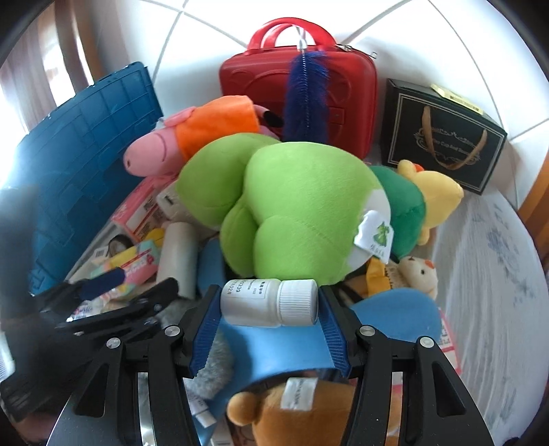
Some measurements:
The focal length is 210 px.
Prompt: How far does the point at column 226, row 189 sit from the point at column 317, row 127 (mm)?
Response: Best guess: 159mm.

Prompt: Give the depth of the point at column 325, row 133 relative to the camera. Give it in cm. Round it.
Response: It's roughly 25cm from the lens.

